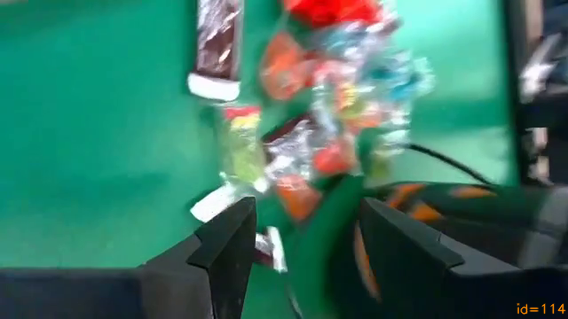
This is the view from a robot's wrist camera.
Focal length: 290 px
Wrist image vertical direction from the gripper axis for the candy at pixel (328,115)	Up
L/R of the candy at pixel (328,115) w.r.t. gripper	Right
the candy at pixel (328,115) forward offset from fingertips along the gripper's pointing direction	0.106 m
